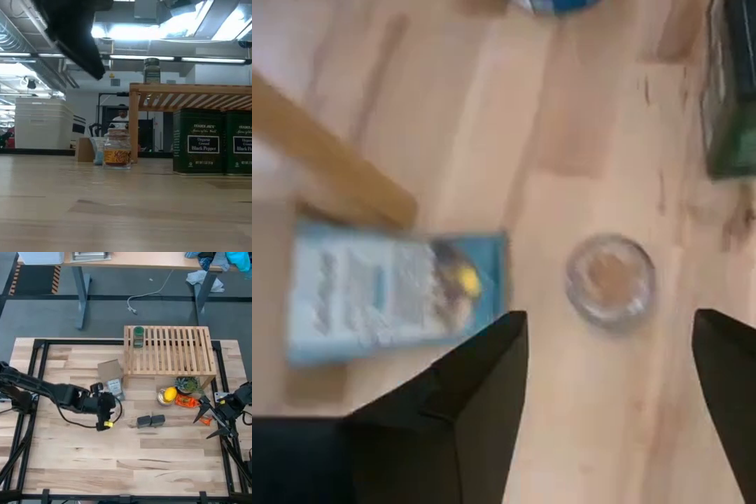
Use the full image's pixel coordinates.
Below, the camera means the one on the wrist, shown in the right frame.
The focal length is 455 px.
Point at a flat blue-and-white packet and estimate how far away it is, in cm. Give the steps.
Location: (394, 296)
Endpoints: (288, 291), (504, 305)
Size in the image = sqrt((504 - 288)^2 + (305 - 291)^2) = 216 px
True size: about 10.5 cm
Distance from the camera = focal length * true size / size in the image = 455 * 10.5 / 216 = 22.1 cm
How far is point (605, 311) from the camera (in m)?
0.24
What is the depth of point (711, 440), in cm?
21.9
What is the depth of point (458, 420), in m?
0.06
